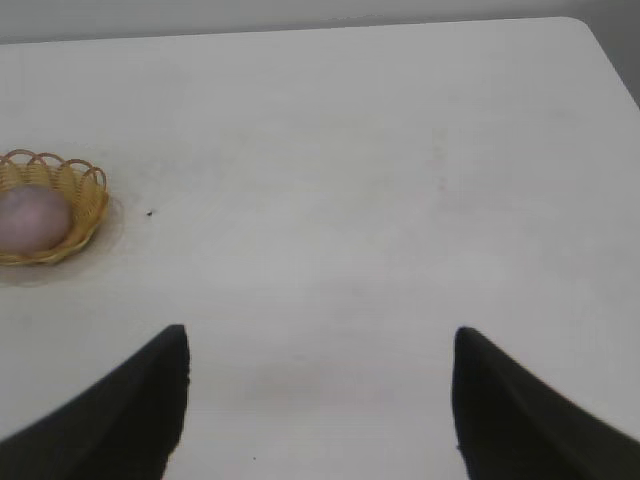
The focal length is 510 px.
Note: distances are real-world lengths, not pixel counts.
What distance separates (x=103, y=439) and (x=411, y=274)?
0.301m

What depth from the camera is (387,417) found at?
0.300m

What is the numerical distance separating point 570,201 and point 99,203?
36.3 centimetres

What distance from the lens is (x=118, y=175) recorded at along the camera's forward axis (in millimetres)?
450

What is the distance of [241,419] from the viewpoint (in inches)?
11.97

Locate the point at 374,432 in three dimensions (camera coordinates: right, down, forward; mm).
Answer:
(29, 116, 294)

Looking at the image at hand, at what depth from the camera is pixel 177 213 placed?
416 mm

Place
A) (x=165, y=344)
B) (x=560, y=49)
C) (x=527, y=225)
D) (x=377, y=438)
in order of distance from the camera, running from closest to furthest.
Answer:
(x=165, y=344), (x=377, y=438), (x=527, y=225), (x=560, y=49)

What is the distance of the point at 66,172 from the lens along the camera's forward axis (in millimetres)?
433

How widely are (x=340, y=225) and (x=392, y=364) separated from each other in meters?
0.120

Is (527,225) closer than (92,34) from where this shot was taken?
Yes

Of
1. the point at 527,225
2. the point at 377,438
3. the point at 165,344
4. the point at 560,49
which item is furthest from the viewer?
the point at 560,49

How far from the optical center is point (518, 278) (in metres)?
0.356

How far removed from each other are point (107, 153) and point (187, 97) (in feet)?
0.330

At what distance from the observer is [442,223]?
392 millimetres

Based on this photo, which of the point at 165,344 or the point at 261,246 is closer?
the point at 165,344

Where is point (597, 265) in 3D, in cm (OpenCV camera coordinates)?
(19.0, 2.5, 35.9)

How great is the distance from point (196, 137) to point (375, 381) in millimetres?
285

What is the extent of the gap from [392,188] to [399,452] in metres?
0.206

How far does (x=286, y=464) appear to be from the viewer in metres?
0.286

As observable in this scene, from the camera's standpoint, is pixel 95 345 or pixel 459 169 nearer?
pixel 95 345

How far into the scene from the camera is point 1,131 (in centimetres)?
50.2

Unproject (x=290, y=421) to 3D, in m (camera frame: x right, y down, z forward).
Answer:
(-0.019, 0.113, 0.301)
